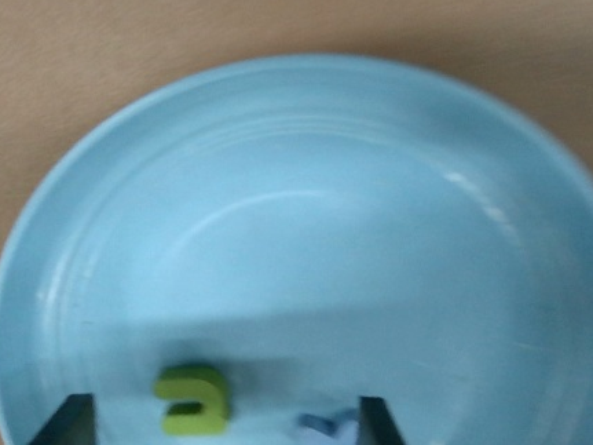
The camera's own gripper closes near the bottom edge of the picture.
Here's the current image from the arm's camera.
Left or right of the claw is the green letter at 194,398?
left
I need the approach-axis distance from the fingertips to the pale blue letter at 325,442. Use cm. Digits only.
1.7
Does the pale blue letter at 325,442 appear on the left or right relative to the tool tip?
right
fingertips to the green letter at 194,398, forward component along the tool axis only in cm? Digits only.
1.6
